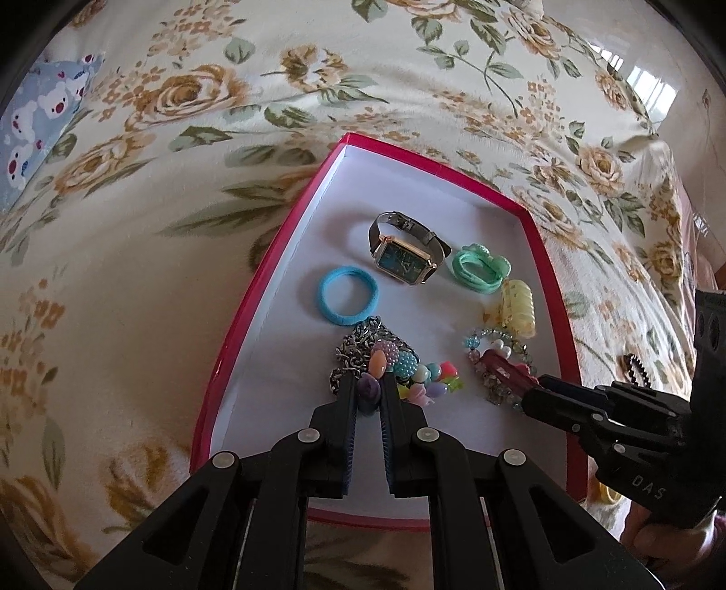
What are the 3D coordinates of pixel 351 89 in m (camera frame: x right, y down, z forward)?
(-0.026, -0.342, 0.331)

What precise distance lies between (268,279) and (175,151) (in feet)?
0.78

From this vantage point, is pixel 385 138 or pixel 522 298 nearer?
pixel 522 298

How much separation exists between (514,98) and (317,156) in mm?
431

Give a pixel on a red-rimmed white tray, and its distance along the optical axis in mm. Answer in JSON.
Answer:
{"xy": [254, 291], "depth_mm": 125}

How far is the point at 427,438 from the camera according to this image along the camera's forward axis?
0.256ft

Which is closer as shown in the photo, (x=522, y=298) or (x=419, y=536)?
(x=419, y=536)

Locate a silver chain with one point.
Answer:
[359,345]

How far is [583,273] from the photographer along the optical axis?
0.27m

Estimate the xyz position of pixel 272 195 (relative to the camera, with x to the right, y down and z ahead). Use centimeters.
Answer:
(-7.5, -9.0, 19.6)

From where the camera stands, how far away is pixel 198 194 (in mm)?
186

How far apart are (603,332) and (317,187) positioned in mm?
325

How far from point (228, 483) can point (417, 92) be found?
521 millimetres

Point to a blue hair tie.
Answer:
(347,295)

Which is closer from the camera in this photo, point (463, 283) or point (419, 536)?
point (419, 536)

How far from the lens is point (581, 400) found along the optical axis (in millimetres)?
132

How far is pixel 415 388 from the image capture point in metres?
0.14

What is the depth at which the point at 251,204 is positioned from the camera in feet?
0.61

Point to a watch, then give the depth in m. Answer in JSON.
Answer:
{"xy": [404, 254], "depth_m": 0.174}

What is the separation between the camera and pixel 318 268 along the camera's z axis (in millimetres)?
174

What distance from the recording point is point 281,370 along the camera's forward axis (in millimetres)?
135

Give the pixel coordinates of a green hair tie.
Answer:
(481, 270)

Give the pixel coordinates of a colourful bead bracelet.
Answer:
(422,375)
